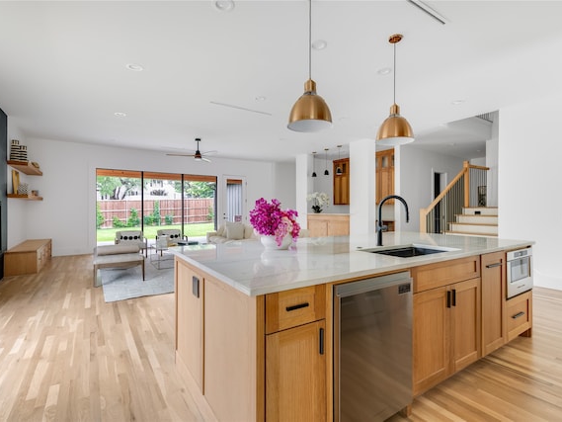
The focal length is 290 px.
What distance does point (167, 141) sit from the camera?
6814 millimetres

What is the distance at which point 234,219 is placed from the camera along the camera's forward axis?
9726 millimetres

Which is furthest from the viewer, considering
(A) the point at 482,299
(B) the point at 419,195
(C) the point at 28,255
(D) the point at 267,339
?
(B) the point at 419,195

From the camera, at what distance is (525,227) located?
441 centimetres

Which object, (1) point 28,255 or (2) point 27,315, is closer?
(2) point 27,315

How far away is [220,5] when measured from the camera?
2.18m

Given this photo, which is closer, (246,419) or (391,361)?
(246,419)

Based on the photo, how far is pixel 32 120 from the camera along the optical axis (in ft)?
17.0

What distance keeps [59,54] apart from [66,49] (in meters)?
0.17

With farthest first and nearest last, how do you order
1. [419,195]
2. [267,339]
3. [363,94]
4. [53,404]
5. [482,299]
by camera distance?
1. [419,195]
2. [363,94]
3. [482,299]
4. [53,404]
5. [267,339]

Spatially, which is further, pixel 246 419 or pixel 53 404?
pixel 53 404

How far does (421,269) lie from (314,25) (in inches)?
81.8

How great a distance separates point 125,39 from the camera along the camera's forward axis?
8.56ft

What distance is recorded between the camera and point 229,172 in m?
9.55

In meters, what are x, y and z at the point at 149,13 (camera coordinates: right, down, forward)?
(-1.02, -1.54, 2.27)

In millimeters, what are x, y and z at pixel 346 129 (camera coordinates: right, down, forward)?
(1286, -1600, 5796)

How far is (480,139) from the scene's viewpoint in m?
6.83

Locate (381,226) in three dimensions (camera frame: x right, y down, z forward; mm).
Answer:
(781, 123, 2278)

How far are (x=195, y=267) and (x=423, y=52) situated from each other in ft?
9.45

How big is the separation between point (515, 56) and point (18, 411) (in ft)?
16.1

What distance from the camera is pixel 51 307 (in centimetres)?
340

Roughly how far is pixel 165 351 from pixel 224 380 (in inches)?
49.1

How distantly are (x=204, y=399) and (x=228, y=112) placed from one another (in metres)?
4.05
